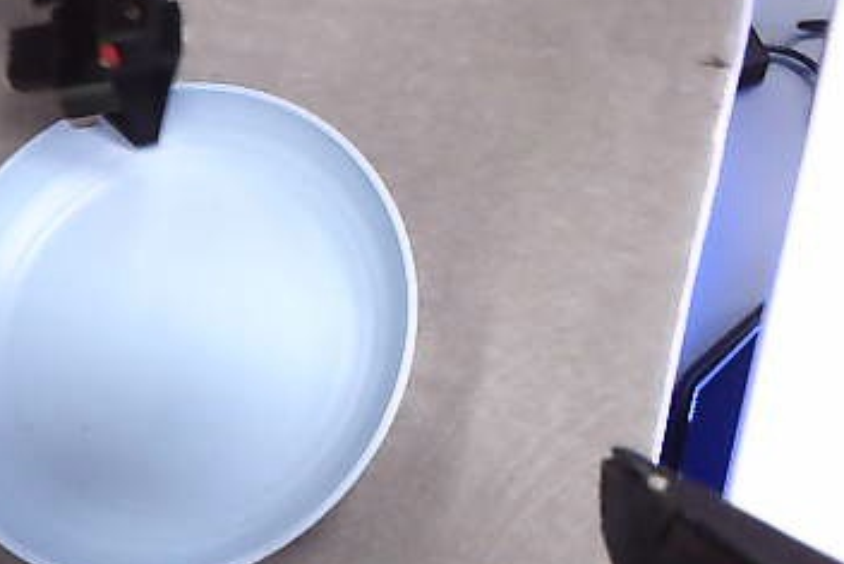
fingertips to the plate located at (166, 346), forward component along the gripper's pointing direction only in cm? 28.0 centimetres.
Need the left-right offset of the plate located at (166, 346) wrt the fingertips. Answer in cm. 3.8 centimetres to the left.
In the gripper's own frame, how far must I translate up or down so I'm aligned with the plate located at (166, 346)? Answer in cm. 10.9 centimetres down.
